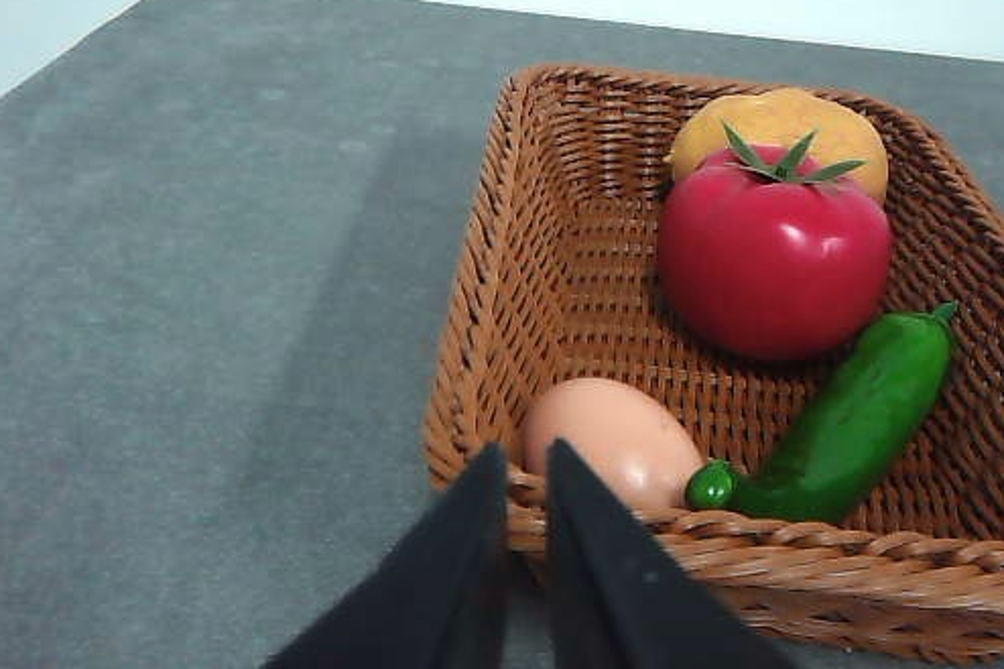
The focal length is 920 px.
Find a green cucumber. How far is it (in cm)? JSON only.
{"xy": [854, 411], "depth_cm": 28.2}
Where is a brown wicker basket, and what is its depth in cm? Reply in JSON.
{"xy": [541, 247], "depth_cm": 35.1}
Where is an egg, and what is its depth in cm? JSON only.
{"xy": [610, 438], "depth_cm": 24.7}
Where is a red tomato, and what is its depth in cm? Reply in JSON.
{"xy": [775, 255], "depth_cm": 31.0}
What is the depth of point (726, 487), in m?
0.214
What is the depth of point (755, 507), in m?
0.244
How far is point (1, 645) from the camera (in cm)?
22.9
